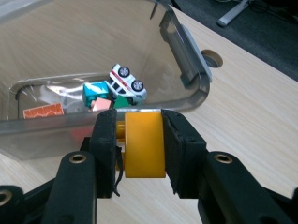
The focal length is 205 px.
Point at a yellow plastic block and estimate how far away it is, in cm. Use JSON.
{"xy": [143, 142], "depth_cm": 9.4}
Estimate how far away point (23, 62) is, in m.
0.293
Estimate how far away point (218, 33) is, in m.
1.514
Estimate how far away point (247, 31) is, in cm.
158.7
